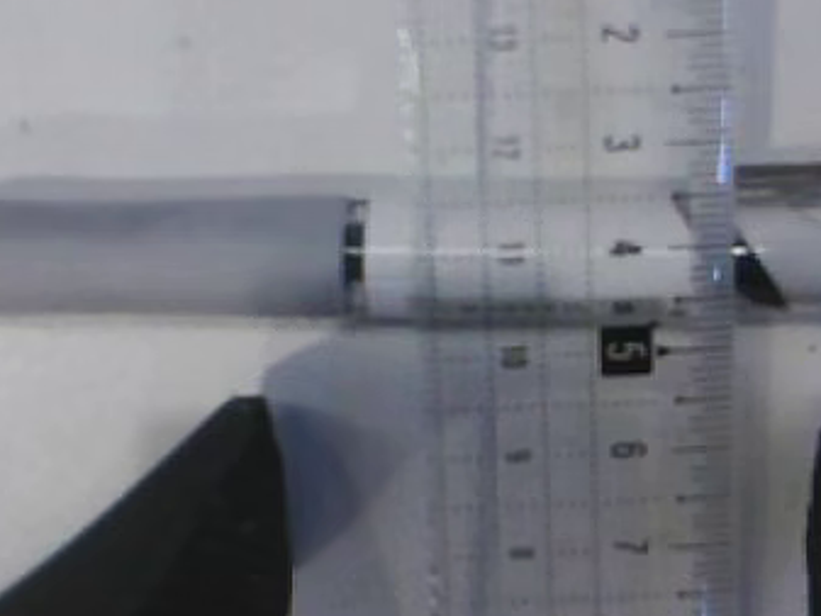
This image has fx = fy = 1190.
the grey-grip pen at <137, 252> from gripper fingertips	4.3 centimetres
